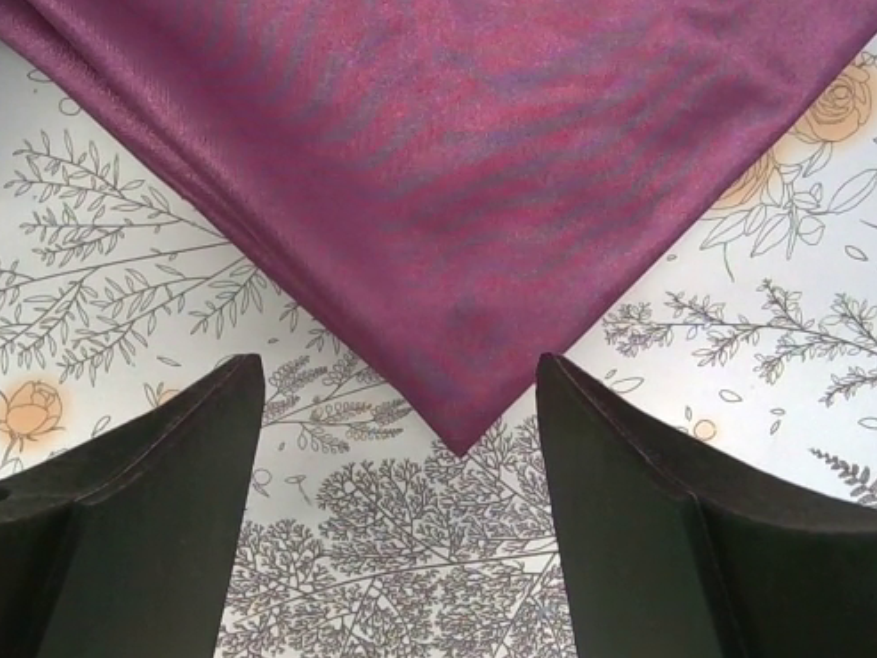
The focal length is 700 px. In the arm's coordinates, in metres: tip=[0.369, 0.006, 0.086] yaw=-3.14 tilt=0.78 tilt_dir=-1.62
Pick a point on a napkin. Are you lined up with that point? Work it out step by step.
Napkin: pixel (458, 114)
Going straight down, the gripper lands at: (390, 331)
Gap right in the image ≈ 0.020 m
Gap up in the image ≈ 0.064 m
Image right, in the arm's axes = (cos(yaw), sin(yaw)) = (cos(-3.14), sin(-3.14)) = (-1.000, -0.002)
Image up, in the arm's axes = (-sin(yaw), cos(yaw)) = (0.002, -1.000)
Move = gap right × image right + gap up × image up = 0.020 × (-1.000, -0.002) + 0.064 × (0.002, -1.000) = (-0.020, -0.064) m
Target = tip + move = (0.369, 0.006) + (-0.020, -0.064) = (0.349, -0.058) m
Length of the move = √((-0.020)² + (-0.064)²) = 0.067 m
Lined up (within 0.02 m)? 0.067 ≥ 0.02, so no
